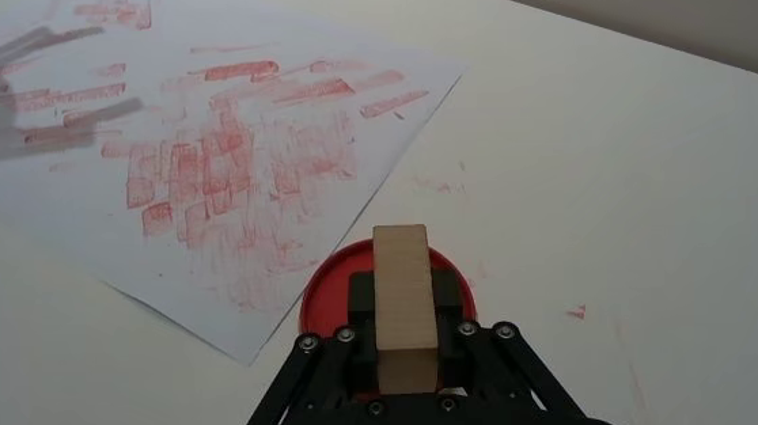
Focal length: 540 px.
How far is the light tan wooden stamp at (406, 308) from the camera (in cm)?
14.9
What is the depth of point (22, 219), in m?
0.236
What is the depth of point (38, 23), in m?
0.339
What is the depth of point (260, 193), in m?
0.252
